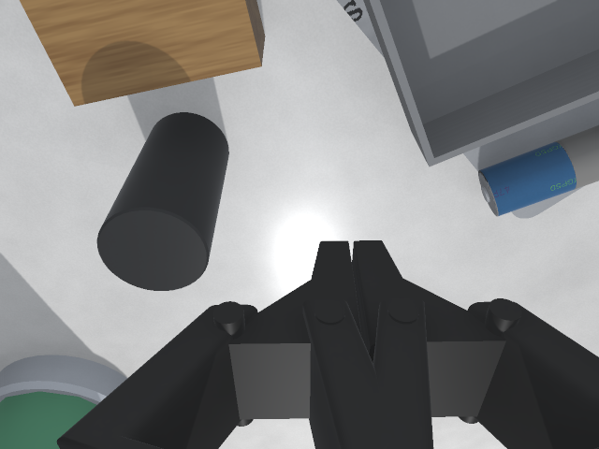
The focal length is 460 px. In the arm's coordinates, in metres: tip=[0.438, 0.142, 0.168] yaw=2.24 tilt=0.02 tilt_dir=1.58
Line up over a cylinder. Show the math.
Cylinder: at (168, 206)
Where the gripper would land: (317, 88)
Offset right in the image ~ -0.046 m
Offset up in the image ~ -0.010 m
Image right, in the arm's axes = (cos(yaw), sin(yaw)) = (cos(2.24), sin(2.24)) = (-0.620, 0.784)
Image up, in the arm's axes = (-sin(yaw), cos(yaw)) = (-0.784, -0.620)
Move = offset right * image right + offset up * image up = -0.046 * (-0.620, 0.784) + (-0.010) * (-0.784, -0.620) = (0.036, -0.030) m
Target = tip + move = (0.438, 0.142) + (0.036, -0.030) = (0.474, 0.112) m
Distance to move = sqrt(0.036**2 + (-0.030)**2) = 0.047 m
Already lined up (within 0.02 m)? 0.047 >= 0.02, so no
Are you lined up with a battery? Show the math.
Battery: at (542, 172)
Where the gripper would land: (317, 88)
Offset right in the image ~ 0.087 m
Offset up in the image ~ -0.028 m
Image right, in the arm's axes = (cos(yaw), sin(yaw)) = (cos(2.24), sin(2.24)) = (-0.620, 0.784)
Image up, in the arm's axes = (-sin(yaw), cos(yaw)) = (-0.784, -0.620)
Move = offset right * image right + offset up * image up = 0.087 * (-0.620, 0.784) + (-0.028) * (-0.784, -0.620) = (-0.032, 0.086) m
Target = tip + move = (0.438, 0.142) + (-0.032, 0.086) = (0.406, 0.228) m
Distance to move = sqrt((-0.032)**2 + 0.086**2) = 0.092 m
Lined up (within 0.02 m)? 0.092 >= 0.02, so no
